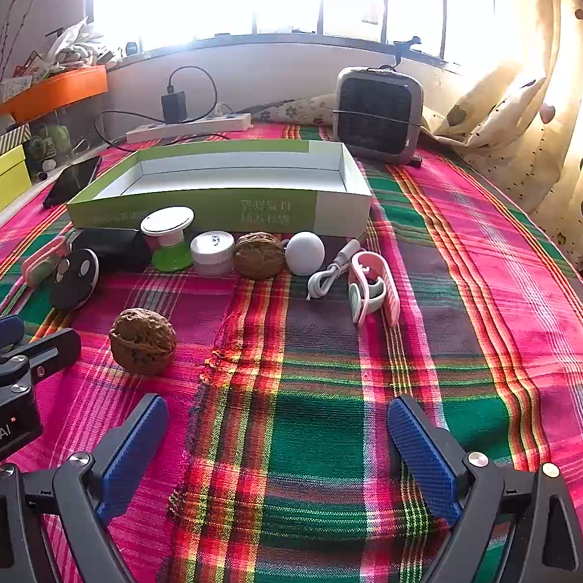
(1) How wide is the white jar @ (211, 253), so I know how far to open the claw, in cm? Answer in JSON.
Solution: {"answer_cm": 2.3}
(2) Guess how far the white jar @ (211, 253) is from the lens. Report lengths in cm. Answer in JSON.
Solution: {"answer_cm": 16.1}
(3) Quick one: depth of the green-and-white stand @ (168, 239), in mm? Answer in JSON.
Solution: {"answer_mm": 166}
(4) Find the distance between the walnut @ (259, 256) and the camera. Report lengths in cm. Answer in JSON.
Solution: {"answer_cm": 15.9}
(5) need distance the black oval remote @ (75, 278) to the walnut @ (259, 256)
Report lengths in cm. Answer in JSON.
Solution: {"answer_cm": 11.7}
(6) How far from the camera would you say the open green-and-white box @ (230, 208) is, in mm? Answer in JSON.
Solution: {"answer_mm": 191}
